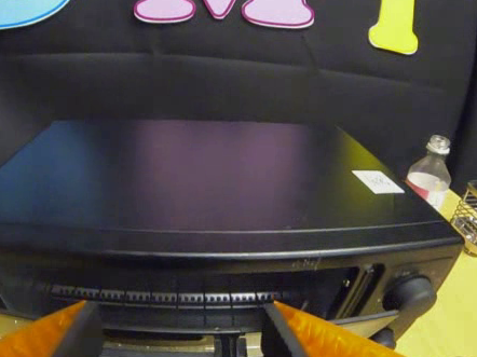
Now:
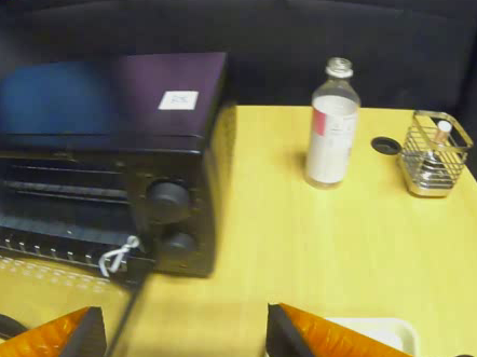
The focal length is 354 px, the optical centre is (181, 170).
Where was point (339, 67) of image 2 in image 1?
[439, 143]
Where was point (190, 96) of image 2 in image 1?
[382, 177]
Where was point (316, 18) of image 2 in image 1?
[343, 92]
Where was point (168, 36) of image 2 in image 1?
[193, 100]
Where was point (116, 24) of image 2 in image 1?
[134, 80]
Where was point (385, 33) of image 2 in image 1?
[397, 107]
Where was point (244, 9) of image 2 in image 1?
[277, 77]
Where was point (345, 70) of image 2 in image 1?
[443, 146]
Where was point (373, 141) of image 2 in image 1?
hidden
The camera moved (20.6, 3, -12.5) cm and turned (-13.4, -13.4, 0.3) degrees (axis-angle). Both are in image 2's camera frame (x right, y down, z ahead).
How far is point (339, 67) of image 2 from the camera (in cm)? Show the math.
In image 1: (439, 143)
Lens distortion: too large to triangulate
Depth ≈ 38.1 cm
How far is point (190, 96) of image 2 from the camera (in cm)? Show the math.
In image 1: (382, 177)
Lens distortion: too large to triangulate
Depth ≈ 32.8 cm
